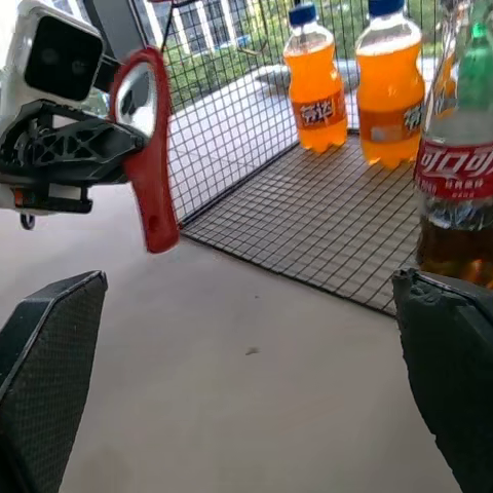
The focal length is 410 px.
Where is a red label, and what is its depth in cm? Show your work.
Pixel: (449, 172)
Endpoints: (467, 146), (470, 198)
Span in the image = √((470 − 467)² + (198 − 146)²) = 52 px
True span ≈ 2.9 cm
Depth = focal length × true span ÷ span in the image = 410 × 2.9 ÷ 52 = 22.9 cm
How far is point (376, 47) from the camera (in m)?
0.35
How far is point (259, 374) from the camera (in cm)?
26.3
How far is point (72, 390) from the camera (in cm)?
7.8
